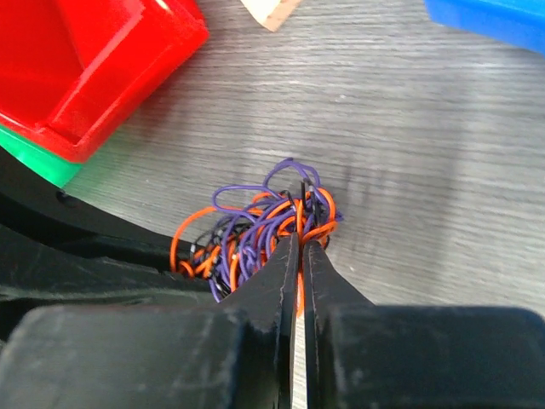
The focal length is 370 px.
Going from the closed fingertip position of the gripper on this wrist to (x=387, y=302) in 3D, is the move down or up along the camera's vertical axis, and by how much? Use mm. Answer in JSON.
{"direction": "down", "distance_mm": 29}

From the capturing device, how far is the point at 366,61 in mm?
165

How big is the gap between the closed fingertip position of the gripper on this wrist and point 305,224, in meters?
0.014

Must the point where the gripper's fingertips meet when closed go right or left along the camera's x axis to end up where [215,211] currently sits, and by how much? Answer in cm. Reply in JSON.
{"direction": "left", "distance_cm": 4.5}

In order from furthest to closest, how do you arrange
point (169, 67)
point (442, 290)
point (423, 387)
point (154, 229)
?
point (154, 229)
point (169, 67)
point (442, 290)
point (423, 387)

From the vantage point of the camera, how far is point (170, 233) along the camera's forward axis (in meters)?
0.241

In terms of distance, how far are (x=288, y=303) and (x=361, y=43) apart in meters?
0.131

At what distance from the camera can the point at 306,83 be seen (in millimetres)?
182

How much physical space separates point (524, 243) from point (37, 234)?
0.186 metres

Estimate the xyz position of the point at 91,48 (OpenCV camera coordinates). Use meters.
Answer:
(-0.122, -0.106, 0.262)

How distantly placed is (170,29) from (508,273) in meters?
0.185

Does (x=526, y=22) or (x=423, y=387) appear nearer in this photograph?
(x=423, y=387)

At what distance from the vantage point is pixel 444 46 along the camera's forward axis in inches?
5.78

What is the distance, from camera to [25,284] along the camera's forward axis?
0.123m

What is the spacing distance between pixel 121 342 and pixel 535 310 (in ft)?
0.523

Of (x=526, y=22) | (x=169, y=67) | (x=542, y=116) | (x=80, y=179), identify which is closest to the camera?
(x=526, y=22)

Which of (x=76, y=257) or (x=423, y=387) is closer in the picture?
(x=423, y=387)

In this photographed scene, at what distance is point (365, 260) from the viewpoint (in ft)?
0.567

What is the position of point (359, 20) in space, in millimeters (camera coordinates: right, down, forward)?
(40, -85, 165)

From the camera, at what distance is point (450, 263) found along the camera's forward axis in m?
0.152

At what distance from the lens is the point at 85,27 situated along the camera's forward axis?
0.263 metres

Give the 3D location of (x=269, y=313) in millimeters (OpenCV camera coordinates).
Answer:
(0, 22, 76)

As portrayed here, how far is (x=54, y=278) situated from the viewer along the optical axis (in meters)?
0.131

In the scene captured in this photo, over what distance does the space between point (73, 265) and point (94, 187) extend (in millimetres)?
154

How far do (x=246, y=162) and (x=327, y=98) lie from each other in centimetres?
5.7

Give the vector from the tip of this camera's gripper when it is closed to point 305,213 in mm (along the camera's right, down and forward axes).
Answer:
(3, -13, 13)

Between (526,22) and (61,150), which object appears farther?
(61,150)
